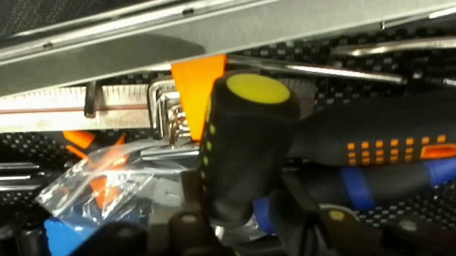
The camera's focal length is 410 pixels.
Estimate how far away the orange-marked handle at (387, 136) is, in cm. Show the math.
Physical size ~ 3.4 cm
Endpoints: (382, 98), (391, 164)
Size in pixels = sqrt((391 - 382)**2 + (164 - 98)**2) = 67 px
Depth = focal length * physical size / size in pixels = 410 * 3.4 / 67 = 20.8 cm
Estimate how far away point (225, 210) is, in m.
0.16
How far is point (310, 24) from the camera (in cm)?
16.4
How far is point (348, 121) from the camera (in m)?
0.20
